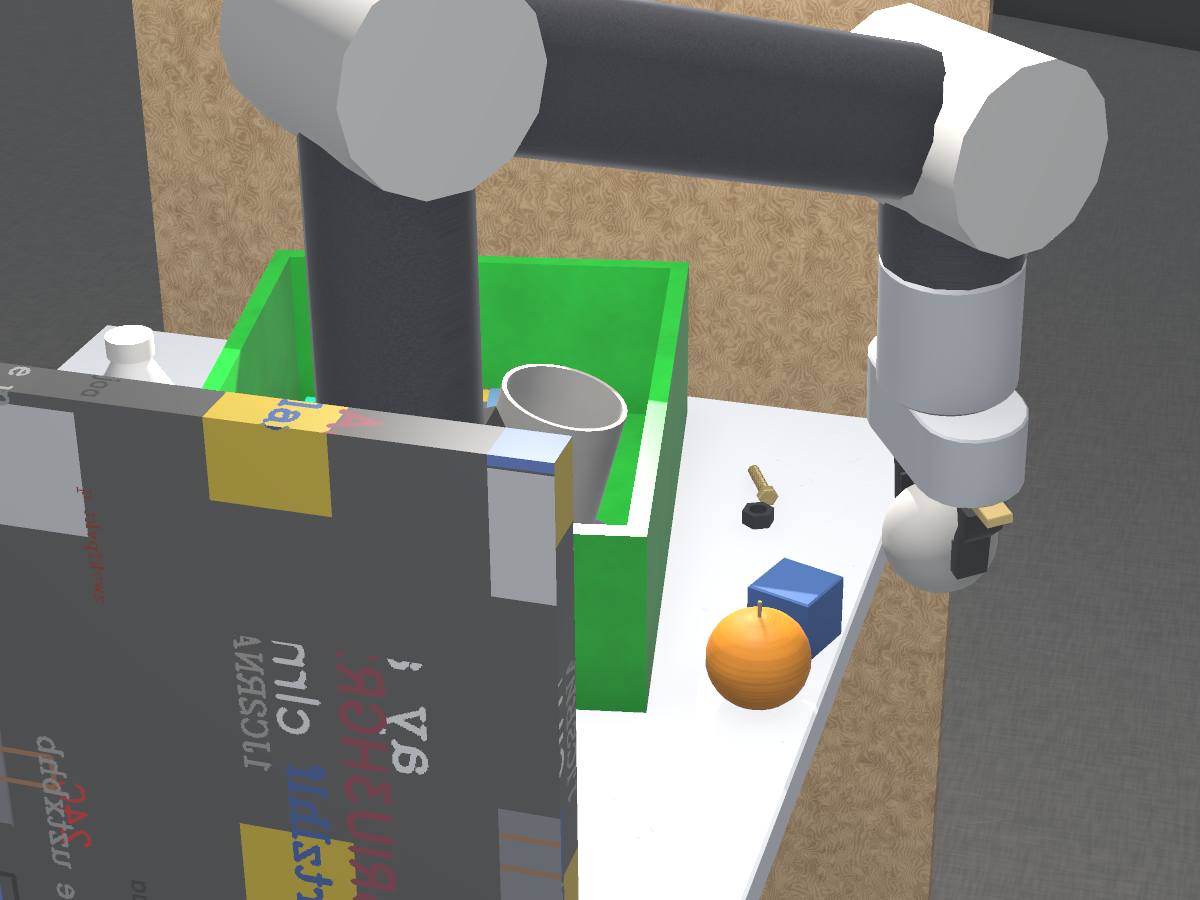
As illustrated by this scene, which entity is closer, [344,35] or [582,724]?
[344,35]

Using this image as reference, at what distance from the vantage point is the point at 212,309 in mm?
2050

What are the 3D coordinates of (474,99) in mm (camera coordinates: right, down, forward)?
(-51, -143, 992)

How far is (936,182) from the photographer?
1142 mm

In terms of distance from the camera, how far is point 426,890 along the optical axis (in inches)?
34.84

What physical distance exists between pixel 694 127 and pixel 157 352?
914 millimetres

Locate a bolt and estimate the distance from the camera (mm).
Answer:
(762,486), 1675 mm

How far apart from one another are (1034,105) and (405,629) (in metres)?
0.465

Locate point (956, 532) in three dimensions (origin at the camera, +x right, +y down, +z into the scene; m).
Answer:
(0.189, 0.044, 1.289)

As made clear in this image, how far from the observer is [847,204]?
6.051ft

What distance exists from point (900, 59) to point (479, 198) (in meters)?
0.830

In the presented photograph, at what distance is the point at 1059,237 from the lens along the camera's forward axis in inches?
145.39

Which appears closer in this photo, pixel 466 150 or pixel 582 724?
pixel 466 150

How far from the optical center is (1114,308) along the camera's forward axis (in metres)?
3.460

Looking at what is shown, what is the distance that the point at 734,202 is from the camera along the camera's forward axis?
187.0 centimetres

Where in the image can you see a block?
(803, 599)

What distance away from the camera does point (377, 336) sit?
104.1 centimetres

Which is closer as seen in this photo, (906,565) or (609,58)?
(609,58)

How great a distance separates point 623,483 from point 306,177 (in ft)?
2.282
